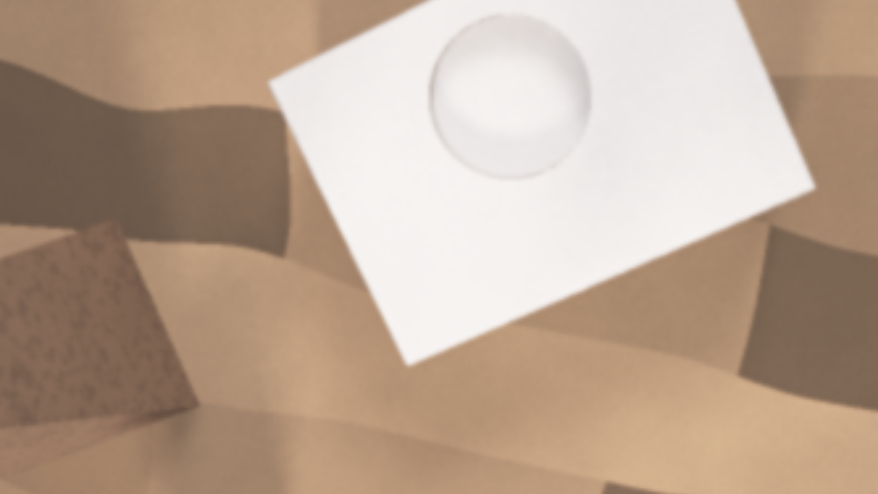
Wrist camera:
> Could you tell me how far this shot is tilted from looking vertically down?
around 13 deg
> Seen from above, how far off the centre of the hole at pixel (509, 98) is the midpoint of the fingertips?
around 7 cm
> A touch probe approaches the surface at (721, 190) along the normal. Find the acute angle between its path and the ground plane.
around 90 deg
